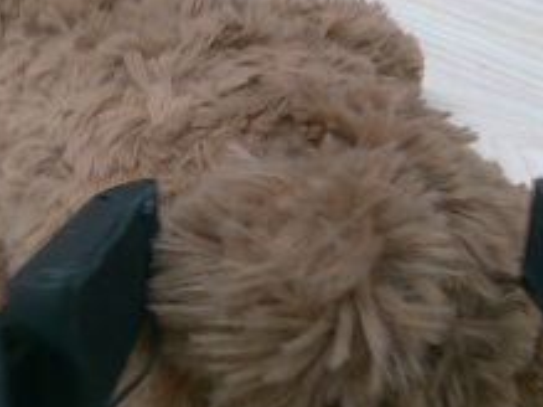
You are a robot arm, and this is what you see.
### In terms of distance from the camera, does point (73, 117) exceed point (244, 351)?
Yes.

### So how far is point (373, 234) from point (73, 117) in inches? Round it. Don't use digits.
Three inches.

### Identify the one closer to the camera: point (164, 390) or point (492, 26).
Point (164, 390).

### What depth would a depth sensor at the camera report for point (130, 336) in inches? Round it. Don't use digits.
Three inches.

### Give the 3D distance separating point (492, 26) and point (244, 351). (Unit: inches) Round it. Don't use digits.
Eleven inches.

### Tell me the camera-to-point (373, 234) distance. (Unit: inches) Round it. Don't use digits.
Three inches.

